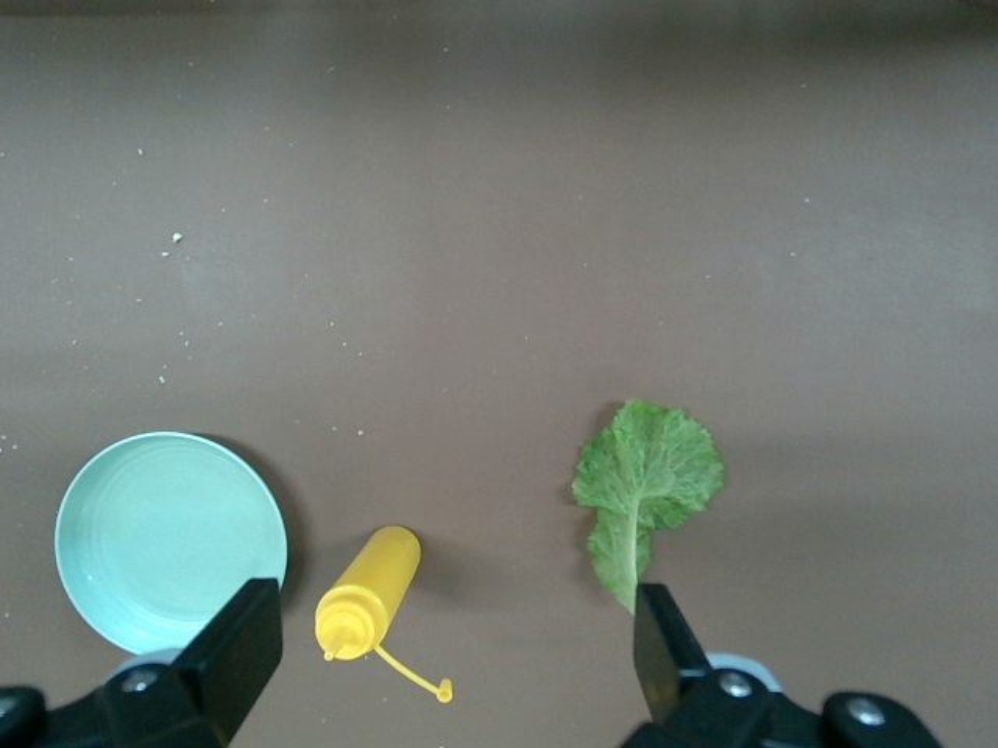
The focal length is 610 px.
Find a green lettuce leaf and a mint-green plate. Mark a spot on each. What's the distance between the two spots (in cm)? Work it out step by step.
Green lettuce leaf: pixel (649, 471), depth ≈ 49.9 cm
Mint-green plate: pixel (167, 522), depth ≈ 52.5 cm
Difference across the image ≈ 41.8 cm
Depth difference = 52.5 - 49.9 = 2.6 cm
Straight-line distance = sqrt(difference across the image^2 + depth difference^2) = sqrt(41.8^2 + 2.6^2) = 41.9 cm
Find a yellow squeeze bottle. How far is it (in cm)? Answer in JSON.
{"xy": [354, 614], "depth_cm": 37.8}
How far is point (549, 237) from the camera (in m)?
0.506
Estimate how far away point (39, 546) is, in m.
0.535
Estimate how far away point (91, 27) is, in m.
0.502
